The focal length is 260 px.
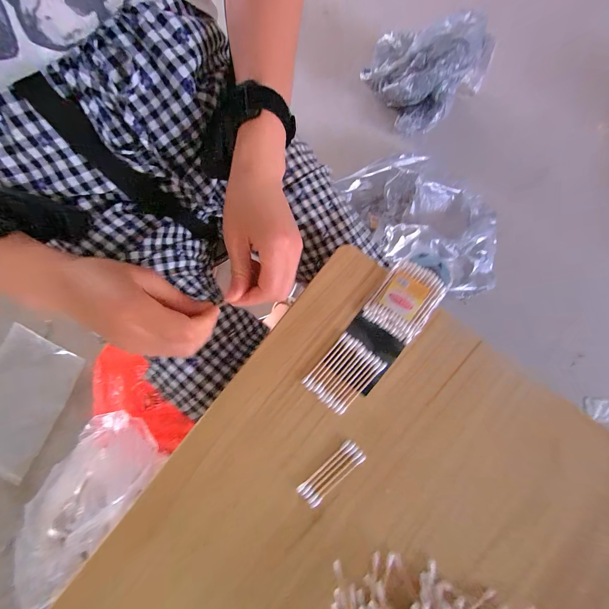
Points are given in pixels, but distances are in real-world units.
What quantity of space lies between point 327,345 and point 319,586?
227 millimetres

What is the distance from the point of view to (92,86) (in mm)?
221

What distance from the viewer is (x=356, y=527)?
25.3 centimetres

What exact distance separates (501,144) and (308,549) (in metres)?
1.395

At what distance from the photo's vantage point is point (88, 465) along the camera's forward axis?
54.2cm

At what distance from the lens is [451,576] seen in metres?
0.238

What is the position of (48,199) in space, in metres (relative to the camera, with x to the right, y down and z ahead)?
(-0.263, -0.108, 0.262)

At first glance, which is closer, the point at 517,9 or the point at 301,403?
the point at 301,403

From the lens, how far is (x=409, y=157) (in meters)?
0.773

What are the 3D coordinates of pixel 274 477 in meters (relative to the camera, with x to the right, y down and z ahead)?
(-0.032, 0.182, 0.268)

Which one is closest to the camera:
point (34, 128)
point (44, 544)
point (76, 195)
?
point (34, 128)

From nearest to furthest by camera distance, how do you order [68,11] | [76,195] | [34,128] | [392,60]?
1. [68,11]
2. [34,128]
3. [76,195]
4. [392,60]

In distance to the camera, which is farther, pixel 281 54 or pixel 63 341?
pixel 63 341

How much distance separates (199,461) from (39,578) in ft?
2.593

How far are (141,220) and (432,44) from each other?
3.246 ft

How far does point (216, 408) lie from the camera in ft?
0.914

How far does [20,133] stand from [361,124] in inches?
40.15

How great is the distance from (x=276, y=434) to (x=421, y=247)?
0.575 meters

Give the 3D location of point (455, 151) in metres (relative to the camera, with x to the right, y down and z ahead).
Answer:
(0.670, -0.677, 1.134)

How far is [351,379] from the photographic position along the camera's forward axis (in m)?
0.275

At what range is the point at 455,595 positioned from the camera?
0.233 metres

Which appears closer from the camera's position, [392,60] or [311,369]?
[311,369]

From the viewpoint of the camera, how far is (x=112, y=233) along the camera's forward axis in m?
0.289
